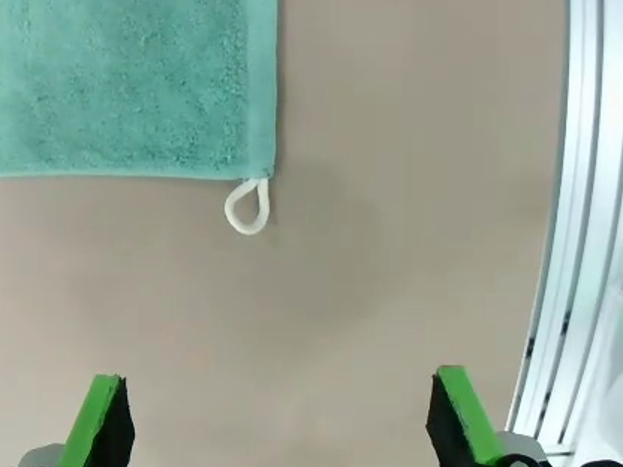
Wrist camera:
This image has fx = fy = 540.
**Question:** dist point x=586, y=163 to the green towel located at x=57, y=15 in centimetres?
**Answer:** 39.6 cm.

**Question:** Depth reading at the green towel located at x=57, y=15 in centimetres?
**Answer:** 27.1 cm.

**Question:** Where along the depth axis is point x=490, y=39, counting from the camera in centimetres?
**Answer:** 25.4 cm.

**Question:** How far is point x=24, y=24 from me, looking through this camera in centimetres?
**Answer:** 27.4 cm.

**Question:** I'd like to know which is nearer the camera: point x=364, y=273 or point x=433, y=21.
**Answer:** Point x=433, y=21.

**Question:** Find the depth of point x=586, y=163. Use centimetres.
**Answer:** 40.0 cm.

**Question:** How far from point x=333, y=343 is point x=490, y=39 in centimetres?
**Answer:** 19.4 cm.

**Question:** How much more distant than point x=412, y=92 is point x=333, y=343 in centimetres?
**Answer:** 5.5 cm.

